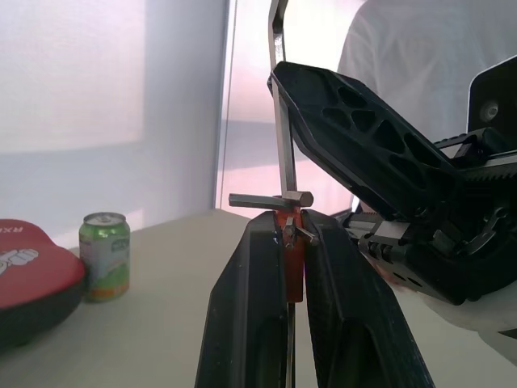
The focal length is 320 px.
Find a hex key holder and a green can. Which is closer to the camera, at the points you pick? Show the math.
Hex key holder: pixel (290, 258), depth ~ 8.6 cm
Green can: pixel (104, 255), depth ~ 43.4 cm
Comparison: 8.6 < 43.4
Answer: hex key holder
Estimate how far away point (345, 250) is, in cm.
7.2
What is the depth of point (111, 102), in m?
0.759
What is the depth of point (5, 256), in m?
0.387
